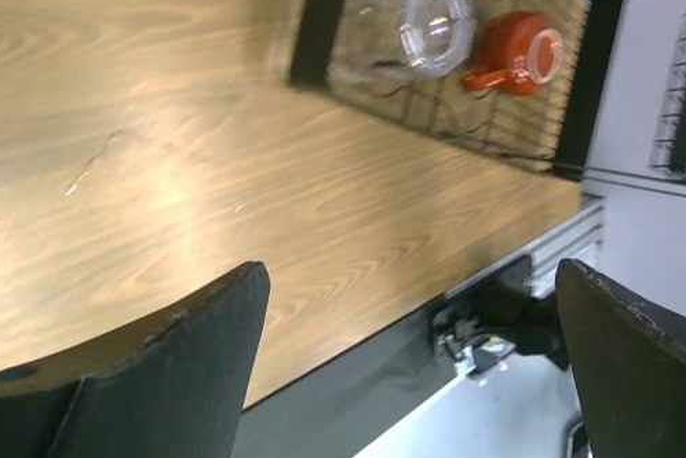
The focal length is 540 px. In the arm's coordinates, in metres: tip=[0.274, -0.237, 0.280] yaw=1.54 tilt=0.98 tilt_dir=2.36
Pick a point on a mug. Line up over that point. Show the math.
Mug: pixel (520, 53)
Where the gripper would land: (105, 165)
Gap right in the picture ~ 0.340 m
Gap up in the picture ~ 0.075 m
Picture right, in the arm's axes = (cos(yaw), sin(yaw)) = (cos(1.54), sin(1.54)) = (0.031, 1.000)
Picture up, in the arm's axes = (-sin(yaw), cos(yaw)) = (-1.000, 0.031)
Move = gap right * picture right + gap up * picture up = 0.340 * (0.031, 1.000) + 0.075 * (-1.000, 0.031) = (-0.064, 0.342) m
Goal = tip + move = (0.274, -0.237) + (-0.064, 0.342) = (0.210, 0.105) m
Length of the move = sqrt((-0.064)**2 + 0.342**2) = 0.348 m
Lined up to begin with (within 0.02 m)? 0.348 >= 0.02, so no
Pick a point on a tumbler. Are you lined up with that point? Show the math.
Tumbler: pixel (419, 22)
Where the gripper would land: (105, 165)
Gap right in the picture ~ 0.172 m
Gap up in the picture ~ 0.087 m
Picture right, in the arm's axes = (cos(yaw), sin(yaw)) = (cos(1.54), sin(1.54)) = (0.031, 1.000)
Picture up, in the arm's axes = (-sin(yaw), cos(yaw)) = (-1.000, 0.031)
Move = gap right * picture right + gap up * picture up = 0.172 * (0.031, 1.000) + 0.087 * (-1.000, 0.031) = (-0.082, 0.175) m
Goal = tip + move = (0.274, -0.237) + (-0.082, 0.175) = (0.192, -0.062) m
Length of the move = sqrt((-0.082)**2 + 0.175**2) = 0.193 m
Lined up (within 0.02 m)? 0.193 >= 0.02, so no
